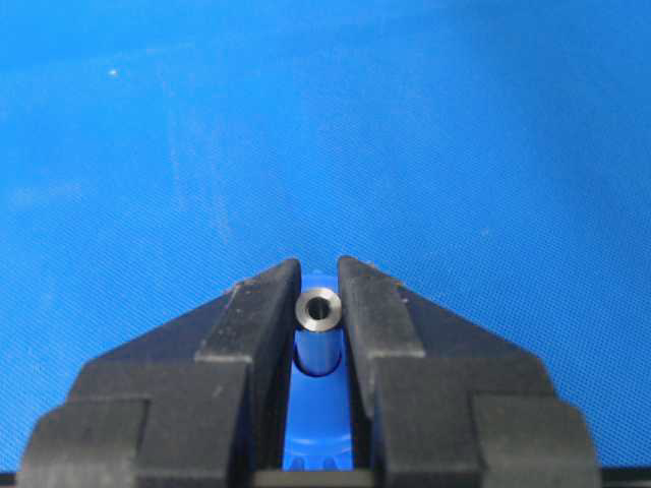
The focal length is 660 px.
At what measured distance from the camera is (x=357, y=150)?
0.26m

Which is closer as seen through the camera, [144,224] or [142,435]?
[142,435]

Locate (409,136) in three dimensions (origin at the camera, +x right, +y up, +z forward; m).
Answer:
(0.036, 0.047, 0.268)

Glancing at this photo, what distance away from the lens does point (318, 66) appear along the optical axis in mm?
284

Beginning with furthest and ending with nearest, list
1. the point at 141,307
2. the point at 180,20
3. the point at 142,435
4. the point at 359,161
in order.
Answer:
1. the point at 180,20
2. the point at 359,161
3. the point at 141,307
4. the point at 142,435

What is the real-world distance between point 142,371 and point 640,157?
0.801 feet

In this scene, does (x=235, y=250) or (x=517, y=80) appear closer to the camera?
(x=235, y=250)

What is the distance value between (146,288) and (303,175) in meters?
0.07

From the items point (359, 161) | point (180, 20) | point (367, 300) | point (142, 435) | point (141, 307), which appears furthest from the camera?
point (180, 20)

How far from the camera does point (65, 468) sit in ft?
0.22

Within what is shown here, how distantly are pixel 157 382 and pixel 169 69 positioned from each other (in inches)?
8.93

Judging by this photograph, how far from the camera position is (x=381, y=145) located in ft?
0.87

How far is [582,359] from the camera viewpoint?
226 millimetres

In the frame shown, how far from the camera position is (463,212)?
0.25 metres

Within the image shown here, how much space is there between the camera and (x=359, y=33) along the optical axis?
11.58 inches

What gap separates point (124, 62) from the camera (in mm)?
282

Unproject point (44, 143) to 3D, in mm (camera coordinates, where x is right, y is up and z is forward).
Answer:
(-110, 43, 261)

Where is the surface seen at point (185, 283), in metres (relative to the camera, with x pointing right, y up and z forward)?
(-0.048, -0.011, 0.235)

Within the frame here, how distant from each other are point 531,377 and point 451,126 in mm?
202

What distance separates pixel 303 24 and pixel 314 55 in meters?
0.02

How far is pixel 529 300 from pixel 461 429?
6.77 inches

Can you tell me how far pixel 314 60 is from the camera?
0.29 meters

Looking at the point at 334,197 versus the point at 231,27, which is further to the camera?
the point at 231,27
